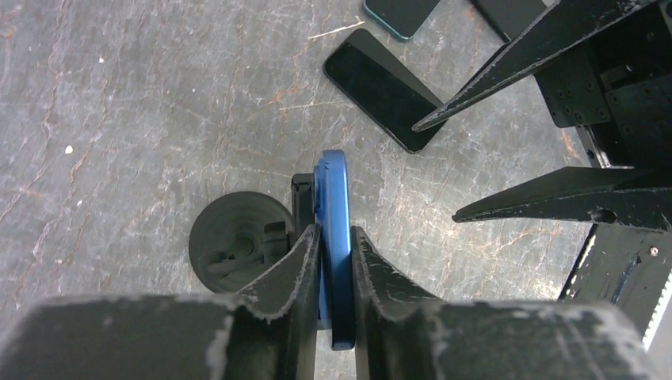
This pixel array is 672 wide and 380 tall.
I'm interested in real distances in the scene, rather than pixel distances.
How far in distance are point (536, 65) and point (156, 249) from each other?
0.358 m

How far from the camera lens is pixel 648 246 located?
0.424m

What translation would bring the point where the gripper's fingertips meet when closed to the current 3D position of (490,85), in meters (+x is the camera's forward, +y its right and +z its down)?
(0.018, 0.075, -0.071)

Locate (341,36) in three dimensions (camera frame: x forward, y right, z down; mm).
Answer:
(391, 1, -178)

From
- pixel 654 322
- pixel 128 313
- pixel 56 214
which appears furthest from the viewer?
pixel 654 322

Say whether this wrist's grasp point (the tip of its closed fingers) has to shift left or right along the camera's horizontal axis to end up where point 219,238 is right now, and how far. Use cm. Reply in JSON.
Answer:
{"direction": "left", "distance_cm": 12.4}

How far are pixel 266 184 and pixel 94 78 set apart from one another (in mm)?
207

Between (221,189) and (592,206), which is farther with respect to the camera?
(221,189)

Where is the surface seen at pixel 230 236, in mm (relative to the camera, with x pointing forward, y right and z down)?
(355, -115, 47)

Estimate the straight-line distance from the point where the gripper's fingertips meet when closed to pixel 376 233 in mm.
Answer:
237

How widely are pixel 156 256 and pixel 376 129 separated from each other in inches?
10.59

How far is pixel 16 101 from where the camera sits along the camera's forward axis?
339mm

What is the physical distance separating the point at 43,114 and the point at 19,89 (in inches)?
1.31

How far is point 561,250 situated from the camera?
0.412 meters

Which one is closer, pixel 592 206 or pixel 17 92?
pixel 592 206

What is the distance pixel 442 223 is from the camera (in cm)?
39.3

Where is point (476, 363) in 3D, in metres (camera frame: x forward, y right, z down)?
(0.031, 0.012, 0.016)

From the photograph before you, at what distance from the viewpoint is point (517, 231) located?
0.405 m

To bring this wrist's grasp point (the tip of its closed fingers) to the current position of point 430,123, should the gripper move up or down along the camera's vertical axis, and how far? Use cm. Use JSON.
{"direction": "up", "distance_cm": 5.8}

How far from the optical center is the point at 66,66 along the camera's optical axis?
0.348 metres

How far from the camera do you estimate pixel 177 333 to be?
0.033 metres

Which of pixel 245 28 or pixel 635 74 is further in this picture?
pixel 245 28

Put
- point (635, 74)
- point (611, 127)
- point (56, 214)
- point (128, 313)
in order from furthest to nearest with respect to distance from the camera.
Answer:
1. point (56, 214)
2. point (611, 127)
3. point (635, 74)
4. point (128, 313)

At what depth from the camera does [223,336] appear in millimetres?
34

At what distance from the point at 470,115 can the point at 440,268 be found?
184 mm

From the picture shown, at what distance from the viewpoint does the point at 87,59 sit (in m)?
0.351

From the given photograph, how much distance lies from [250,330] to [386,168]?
354 mm
